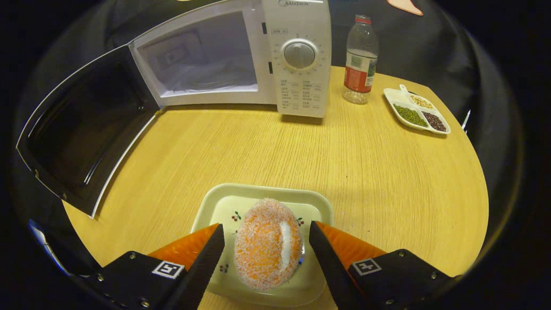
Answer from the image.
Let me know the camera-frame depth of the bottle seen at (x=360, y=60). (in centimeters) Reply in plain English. In this image, the depth of the bottle seen at (x=360, y=60) is roughly 23.2 centimeters.
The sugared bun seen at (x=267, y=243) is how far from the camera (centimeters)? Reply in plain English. From where the picture was taken, the sugared bun seen at (x=267, y=243) is about 12.4 centimeters away.
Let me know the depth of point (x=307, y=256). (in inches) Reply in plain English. Point (x=307, y=256) sits 5.9 inches from the camera.
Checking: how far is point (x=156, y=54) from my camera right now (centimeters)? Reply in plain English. Seen from the camera, point (x=156, y=54) lies at a depth of 25.2 centimeters.
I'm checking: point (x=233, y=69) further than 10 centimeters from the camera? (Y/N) Y
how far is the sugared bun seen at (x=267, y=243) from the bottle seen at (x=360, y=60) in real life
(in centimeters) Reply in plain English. The estimated distance from the sugared bun seen at (x=267, y=243) to the bottle seen at (x=360, y=60) is 33.7 centimeters.
